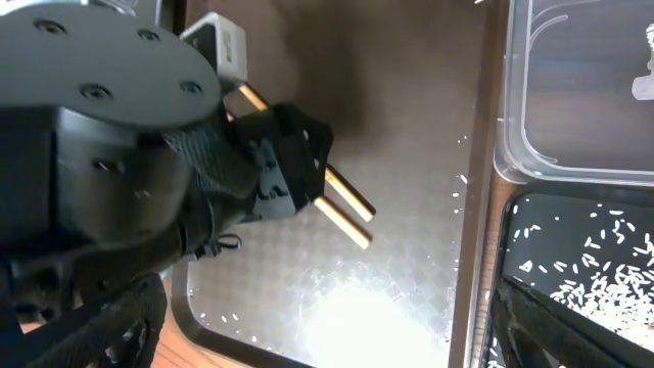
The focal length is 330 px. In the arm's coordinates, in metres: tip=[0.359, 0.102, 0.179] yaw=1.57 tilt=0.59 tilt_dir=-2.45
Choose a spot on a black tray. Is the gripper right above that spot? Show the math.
Black tray: pixel (548, 200)
Spot straight below the gripper: (416, 229)
Error right in the image ≈ 0.090 m
Error up in the image ≈ 0.025 m
Image right, in the arm's axes = (cos(yaw), sin(yaw)) = (cos(1.57), sin(1.57)) = (0.001, 1.000)
Image up, in the arm's axes = (-sin(yaw), cos(yaw)) = (-1.000, 0.001)
Move = error right * image right + error up * image up = 0.090 * (0.001, 1.000) + 0.025 * (-1.000, 0.001) = (-0.025, 0.090) m
Goal = tip + move = (0.359, 0.102) + (-0.025, 0.090) = (0.334, 0.192) m
Distance to move = sqrt((-0.025)^2 + 0.090^2) = 0.093 m
Lined up (within 0.02 m)? 0.093 >= 0.02, so no
